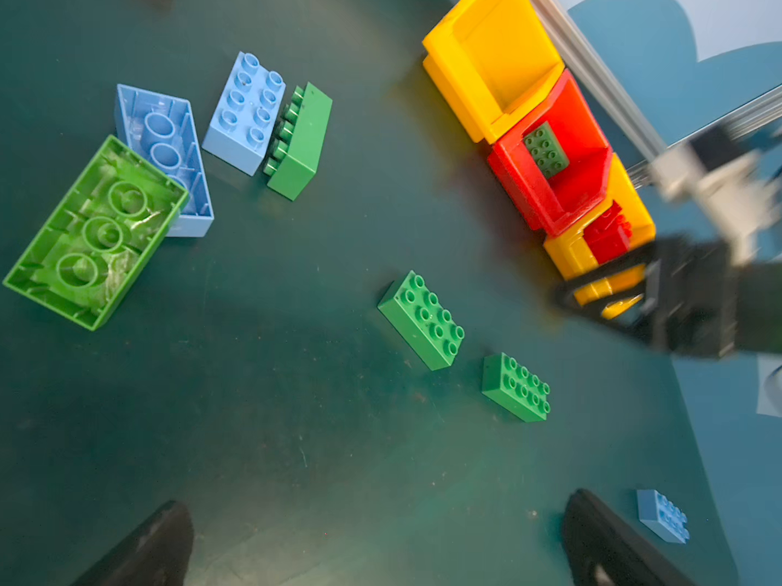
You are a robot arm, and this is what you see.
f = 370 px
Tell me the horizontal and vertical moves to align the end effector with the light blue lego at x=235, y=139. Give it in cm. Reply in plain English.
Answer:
Jog 7.3 cm to the left and 7.1 cm up.
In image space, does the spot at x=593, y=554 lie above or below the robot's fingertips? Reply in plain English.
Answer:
The spot at x=593, y=554 appears below the robot's fingertips in the picture.
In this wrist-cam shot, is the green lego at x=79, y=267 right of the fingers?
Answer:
no
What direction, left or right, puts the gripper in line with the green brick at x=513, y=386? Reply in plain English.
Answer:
Hmm, right.
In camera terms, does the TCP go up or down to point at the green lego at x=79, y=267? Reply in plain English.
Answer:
Direction: up.
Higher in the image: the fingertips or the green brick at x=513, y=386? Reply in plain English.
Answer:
The green brick at x=513, y=386 is higher in the image.
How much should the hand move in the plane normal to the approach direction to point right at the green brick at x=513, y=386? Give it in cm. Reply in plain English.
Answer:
The alignment correction needed for the green brick at x=513, y=386 in the end effector's frame is 11.6 cm to the right and 10.2 cm down.
